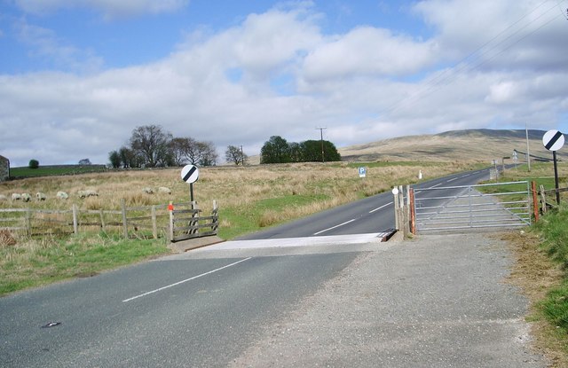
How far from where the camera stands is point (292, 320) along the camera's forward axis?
7.56 m

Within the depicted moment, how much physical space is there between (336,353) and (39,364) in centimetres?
355

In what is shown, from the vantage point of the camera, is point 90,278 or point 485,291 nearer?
point 485,291

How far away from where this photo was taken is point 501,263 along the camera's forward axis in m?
11.2

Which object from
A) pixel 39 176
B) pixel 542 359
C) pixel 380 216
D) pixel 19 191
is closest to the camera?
pixel 542 359

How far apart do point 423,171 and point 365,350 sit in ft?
251

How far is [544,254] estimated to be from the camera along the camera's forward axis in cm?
1160

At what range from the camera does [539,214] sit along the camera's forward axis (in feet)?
59.5

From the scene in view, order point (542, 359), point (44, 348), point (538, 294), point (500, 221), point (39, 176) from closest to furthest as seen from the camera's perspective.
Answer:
point (542, 359), point (44, 348), point (538, 294), point (500, 221), point (39, 176)

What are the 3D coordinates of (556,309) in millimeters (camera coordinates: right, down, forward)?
(3672, 1689, 6895)

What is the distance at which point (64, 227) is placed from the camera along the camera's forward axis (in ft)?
77.6

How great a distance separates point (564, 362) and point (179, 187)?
4615cm

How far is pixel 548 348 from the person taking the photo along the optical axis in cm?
582

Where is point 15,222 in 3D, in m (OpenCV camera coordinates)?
(-14.95, 2.12, 28.44)

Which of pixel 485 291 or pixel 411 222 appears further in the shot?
pixel 411 222

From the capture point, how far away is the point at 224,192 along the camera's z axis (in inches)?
1732

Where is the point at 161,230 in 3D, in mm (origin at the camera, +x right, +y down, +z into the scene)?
(-4939, 1868, 20672)

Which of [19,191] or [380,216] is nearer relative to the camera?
[380,216]

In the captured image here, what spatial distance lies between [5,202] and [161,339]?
35363 millimetres

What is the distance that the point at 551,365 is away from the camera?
5.33 m

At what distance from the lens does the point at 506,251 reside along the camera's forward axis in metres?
12.7

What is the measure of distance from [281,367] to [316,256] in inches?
335

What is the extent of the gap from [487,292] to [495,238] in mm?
7041
